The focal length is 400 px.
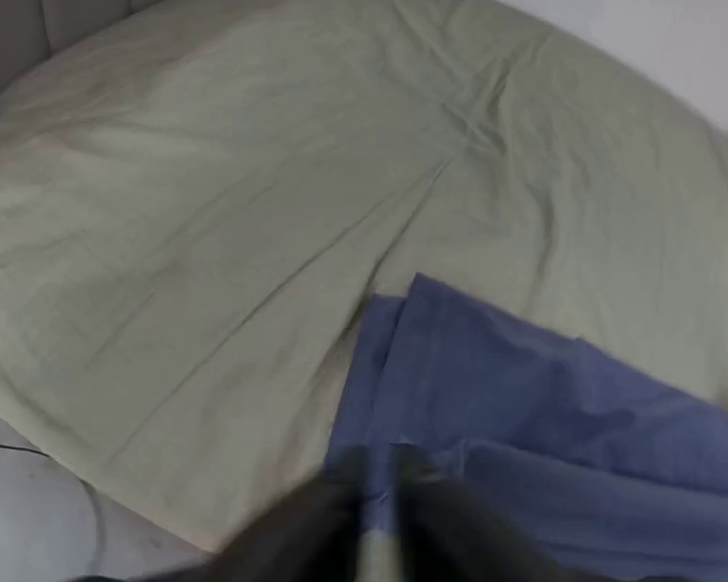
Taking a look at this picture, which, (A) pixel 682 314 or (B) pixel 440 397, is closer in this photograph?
(B) pixel 440 397

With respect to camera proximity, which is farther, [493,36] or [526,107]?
[493,36]

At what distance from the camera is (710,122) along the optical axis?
81.4cm

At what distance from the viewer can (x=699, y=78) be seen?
76.3 cm

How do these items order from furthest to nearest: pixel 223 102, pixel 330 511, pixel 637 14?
1. pixel 637 14
2. pixel 223 102
3. pixel 330 511

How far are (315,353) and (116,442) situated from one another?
121 millimetres

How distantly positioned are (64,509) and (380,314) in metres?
0.214

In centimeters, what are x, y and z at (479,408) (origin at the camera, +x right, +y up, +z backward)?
(6.5, -6.7, -21.3)

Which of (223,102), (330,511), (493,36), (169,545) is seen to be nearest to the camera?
(330,511)

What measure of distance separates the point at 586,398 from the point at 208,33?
1.920 ft

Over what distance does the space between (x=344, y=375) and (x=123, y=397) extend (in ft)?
0.406

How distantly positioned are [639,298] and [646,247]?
85 mm

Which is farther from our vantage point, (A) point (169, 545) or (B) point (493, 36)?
(B) point (493, 36)

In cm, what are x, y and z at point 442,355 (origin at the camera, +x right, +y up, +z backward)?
(4.6, -3.8, -22.8)

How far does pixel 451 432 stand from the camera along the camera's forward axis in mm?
205

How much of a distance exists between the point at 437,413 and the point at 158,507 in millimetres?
155

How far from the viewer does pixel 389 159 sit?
336 mm

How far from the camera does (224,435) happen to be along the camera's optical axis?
0.620 feet

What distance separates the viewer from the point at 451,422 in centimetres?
20.8

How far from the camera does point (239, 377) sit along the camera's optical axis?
0.680 feet

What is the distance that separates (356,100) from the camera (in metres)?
0.383

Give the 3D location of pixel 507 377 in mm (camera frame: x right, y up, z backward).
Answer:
(85, -52, -225)

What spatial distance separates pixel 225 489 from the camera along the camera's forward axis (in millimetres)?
174
